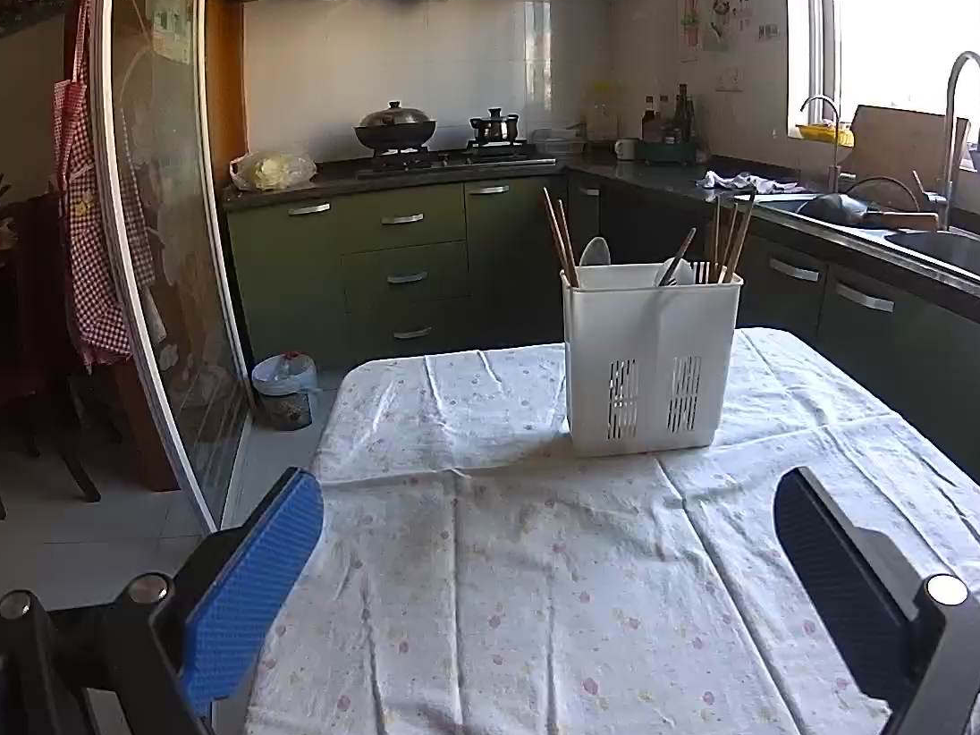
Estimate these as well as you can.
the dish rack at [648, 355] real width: 138 millimeters.
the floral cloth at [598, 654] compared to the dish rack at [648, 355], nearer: The floral cloth.
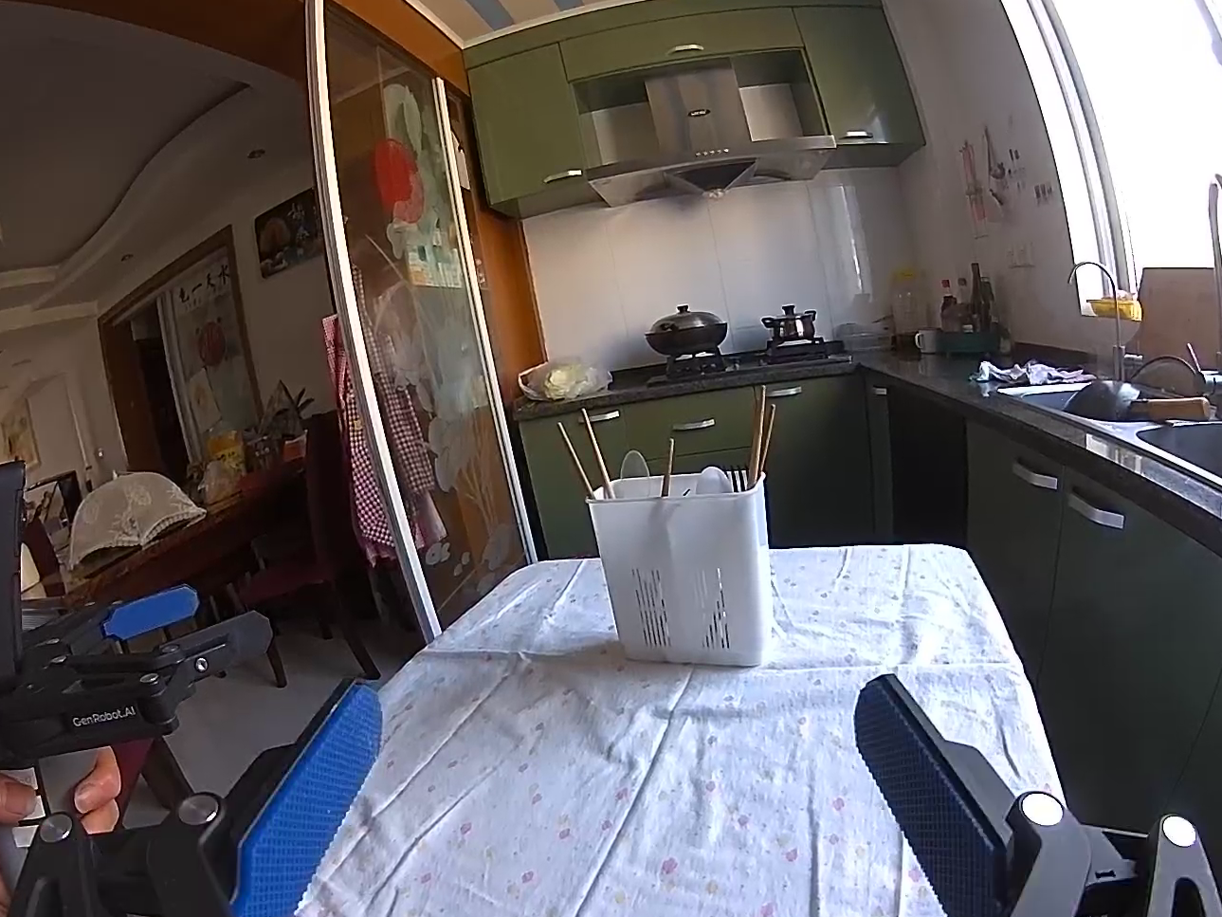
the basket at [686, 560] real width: 141 millimeters.
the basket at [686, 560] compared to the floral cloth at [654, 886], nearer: The floral cloth.
